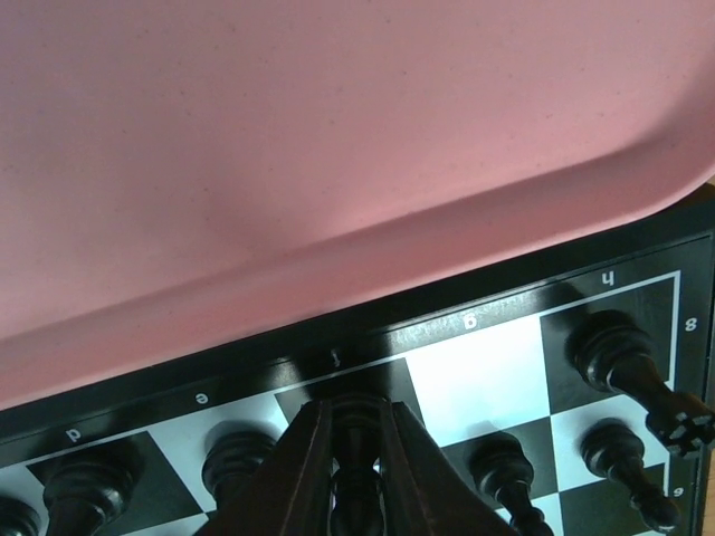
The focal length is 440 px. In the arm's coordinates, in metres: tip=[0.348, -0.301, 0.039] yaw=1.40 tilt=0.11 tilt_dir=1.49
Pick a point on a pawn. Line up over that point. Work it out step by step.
Pawn: pixel (499, 468)
Where the gripper would land: (356, 427)
Offset right in the picture ≈ 0.037 m
Offset up in the picture ≈ -0.022 m
Picture right, in the arm's axes = (cos(yaw), sin(yaw)) = (cos(1.40), sin(1.40)) = (0.170, 0.985)
Picture up, in the arm's axes = (-sin(yaw), cos(yaw)) = (-0.985, 0.170)
Move = offset right * picture right + offset up * picture up = 0.037 * (0.170, 0.985) + (-0.022) * (-0.985, 0.170) = (0.028, 0.033) m
New position = tip + move = (0.348, -0.301) + (0.028, 0.033) = (0.376, -0.268) m
Distance to move = sqrt(0.028^2 + 0.033^2) = 0.043 m
Lined up to begin with (within 0.02 m)? 0.043 >= 0.02, so no
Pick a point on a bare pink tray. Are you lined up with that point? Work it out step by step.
Bare pink tray: pixel (227, 170)
Where the gripper would land: (356, 427)
Offset right in the picture ≈ -0.025 m
Offset up in the picture ≈ 0.052 m
Picture right, in the arm's axes = (cos(yaw), sin(yaw)) = (cos(1.40), sin(1.40)) = (0.170, 0.985)
Picture up, in the arm's axes = (-sin(yaw), cos(yaw)) = (-0.985, 0.170)
Move = offset right * picture right + offset up * picture up = -0.025 * (0.170, 0.985) + 0.052 * (-0.985, 0.170) = (-0.055, -0.016) m
New position = tip + move = (0.348, -0.301) + (-0.055, -0.016) = (0.293, -0.317) m
Distance to move = sqrt((-0.055)^2 + (-0.016)^2) = 0.057 m
Lined up (within 0.02 m)? 0.057 >= 0.02, so no
